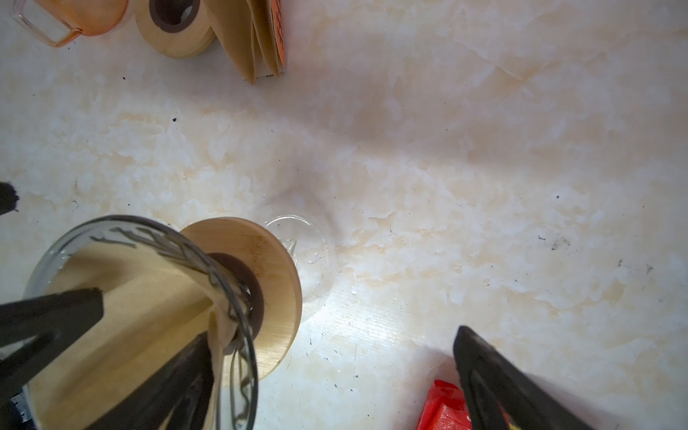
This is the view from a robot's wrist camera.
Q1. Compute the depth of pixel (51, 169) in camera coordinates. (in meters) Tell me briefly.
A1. The camera depth at pixel (51, 169) is 0.320 m.

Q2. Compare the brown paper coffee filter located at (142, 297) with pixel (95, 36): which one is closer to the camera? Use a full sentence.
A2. From the camera's viewpoint, the closer of the brown paper coffee filter located at (142, 297) and pixel (95, 36) is the brown paper coffee filter located at (142, 297).

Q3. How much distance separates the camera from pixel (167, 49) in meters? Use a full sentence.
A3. The estimated depth of pixel (167, 49) from the camera is 0.258 m.

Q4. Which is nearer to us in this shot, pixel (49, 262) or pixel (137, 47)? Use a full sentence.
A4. Of pixel (49, 262) and pixel (137, 47), the shallower in depth is pixel (49, 262).

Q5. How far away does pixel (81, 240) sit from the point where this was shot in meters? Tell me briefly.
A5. In camera coordinates, pixel (81, 240) has a depth of 0.094 m.

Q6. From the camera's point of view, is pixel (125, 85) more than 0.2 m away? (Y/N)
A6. Y

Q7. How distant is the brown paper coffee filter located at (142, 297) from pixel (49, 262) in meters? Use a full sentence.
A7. A string stretched from pixel (49, 262) to the brown paper coffee filter located at (142, 297) would measure 0.039 m.

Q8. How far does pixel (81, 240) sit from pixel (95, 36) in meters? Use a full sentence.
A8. In the real scene, pixel (95, 36) and pixel (81, 240) are separated by 0.344 m, point to point.

